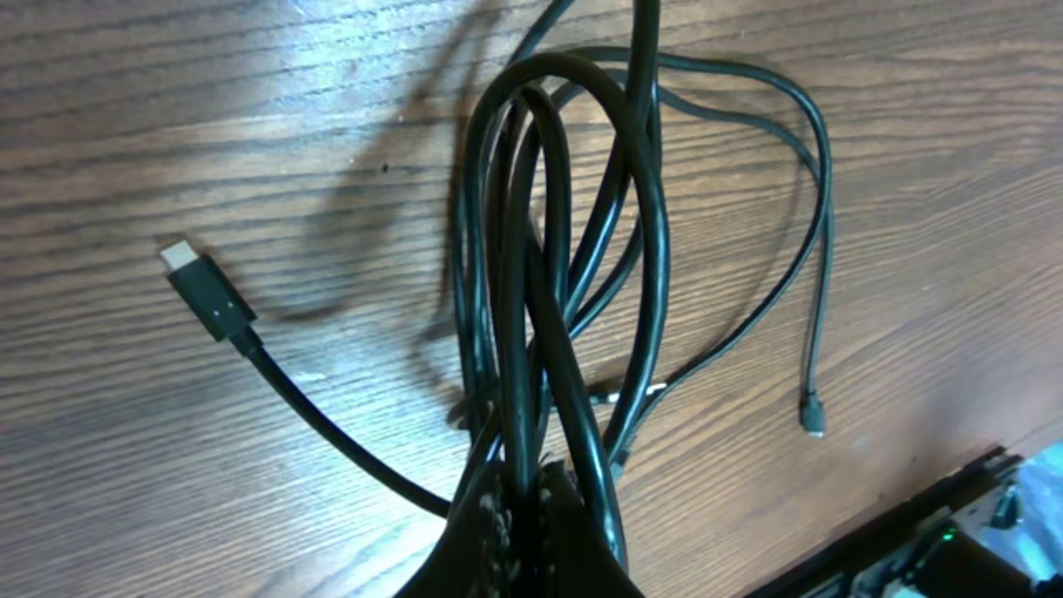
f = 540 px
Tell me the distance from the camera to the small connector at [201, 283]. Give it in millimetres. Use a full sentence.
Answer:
The camera sees the small connector at [201, 283] at a depth of 154 millimetres.
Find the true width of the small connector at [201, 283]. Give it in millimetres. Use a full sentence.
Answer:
The real width of the small connector at [201, 283] is roughly 13 millimetres.
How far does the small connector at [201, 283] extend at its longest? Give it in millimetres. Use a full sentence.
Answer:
The longest side of the small connector at [201, 283] is approximately 38 millimetres.
